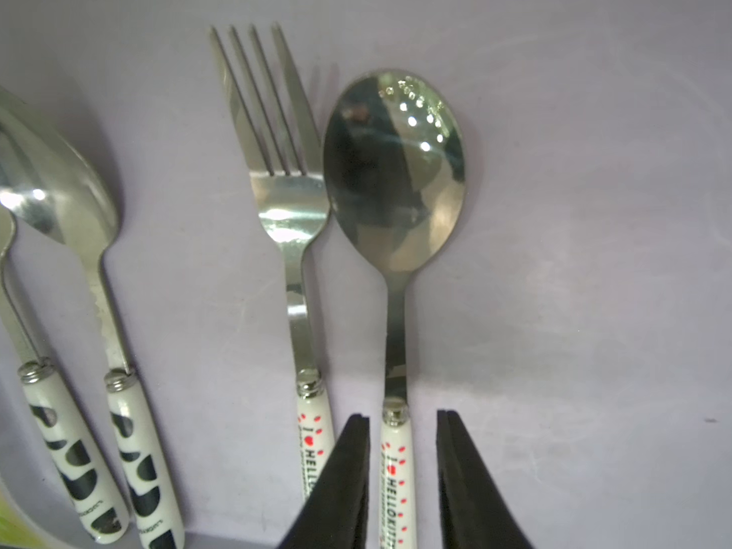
Prompt: If the wrist camera were aimed at the spoon seen at [394, 145], which way should it pan to aim at the fork seen at [284, 170], right or left?
Response: left

Prompt: Copying the photo's arrangement of the fork seen at [284, 170] and the spoon seen at [394, 145] onto a shelf, which side would the spoon seen at [394, 145] occupy, right or left?
Response: right

